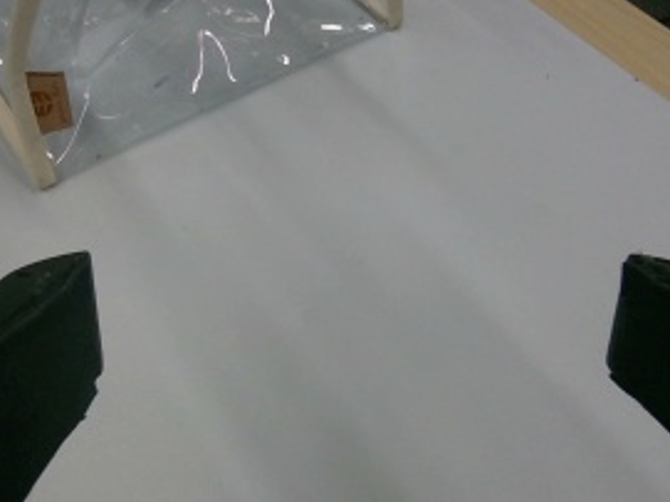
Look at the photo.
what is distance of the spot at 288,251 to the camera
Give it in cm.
Approx. 27.0 cm
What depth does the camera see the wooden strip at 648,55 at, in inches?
Approx. 15.7 in
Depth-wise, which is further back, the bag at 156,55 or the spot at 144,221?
The bag at 156,55
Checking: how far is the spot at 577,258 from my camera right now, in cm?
Approx. 28.3 cm
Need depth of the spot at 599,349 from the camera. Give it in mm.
Approx. 259 mm
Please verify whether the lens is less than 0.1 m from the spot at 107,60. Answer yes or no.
No
